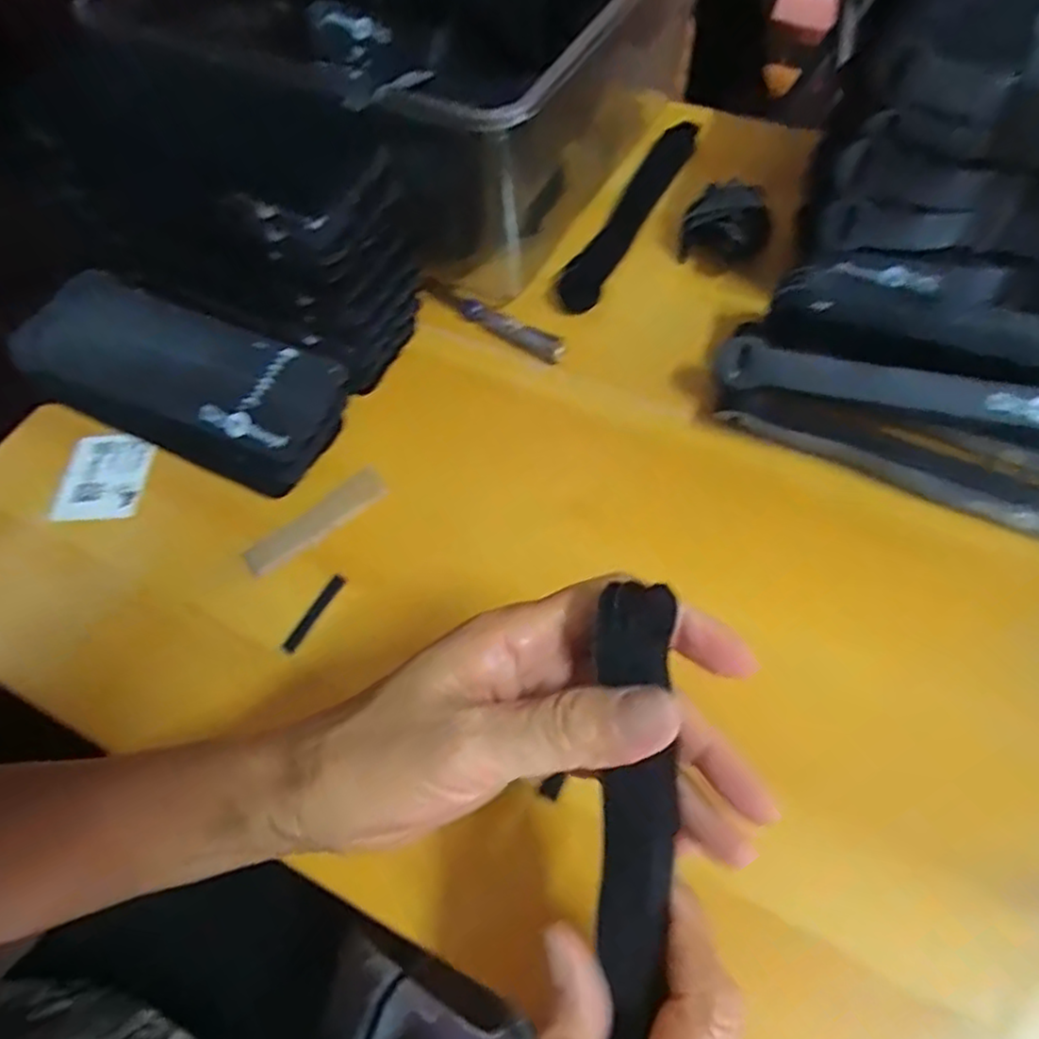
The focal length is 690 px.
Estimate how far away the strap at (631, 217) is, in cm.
48.9
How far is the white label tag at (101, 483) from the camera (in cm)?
40.9
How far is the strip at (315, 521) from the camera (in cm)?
37.9
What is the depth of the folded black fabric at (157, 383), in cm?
41.3
